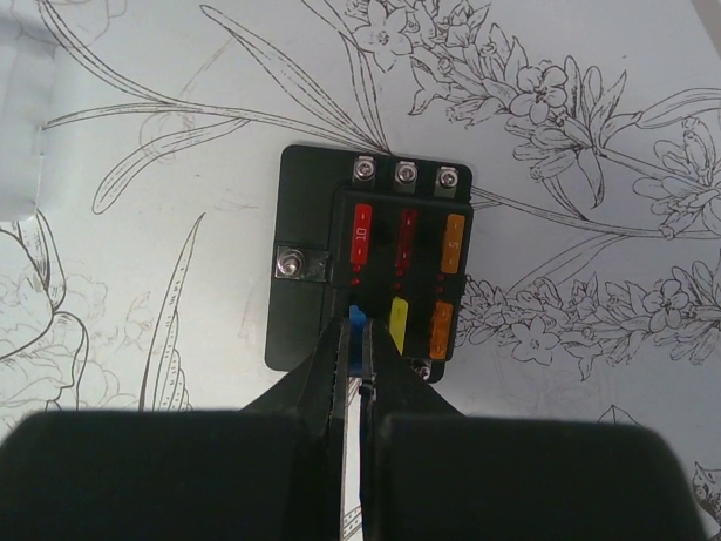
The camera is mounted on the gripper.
- the blue fuse at (358, 323) range from camera: 13.7 centimeters
- the fuse box at (382, 243) depth value: 15.2 centimeters
- the surface at (206, 121) observed depth: 16.6 centimeters
- real distance the fuse box at (382, 243) to the blue fuse at (358, 323): 3.0 centimeters
- the surface at (464, 25) to the surface at (646, 79) straight line: 7.2 centimeters
